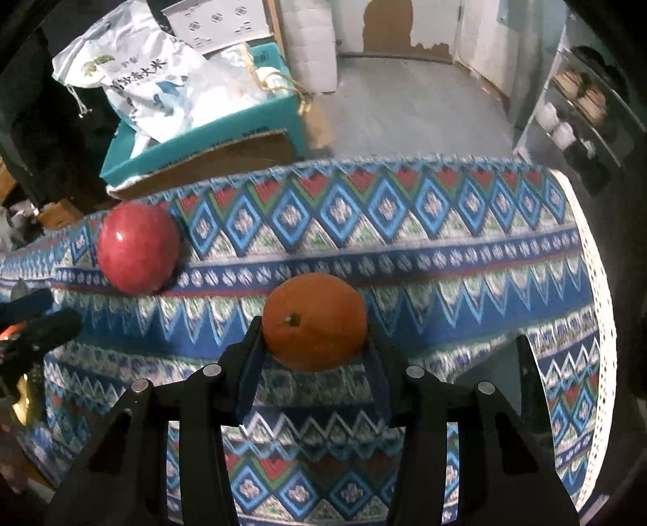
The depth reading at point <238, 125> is 0.30m.
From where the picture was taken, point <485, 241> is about 0.16m away.
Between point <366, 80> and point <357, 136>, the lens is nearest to point <357, 136>.
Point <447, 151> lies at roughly 0.69m from the camera.
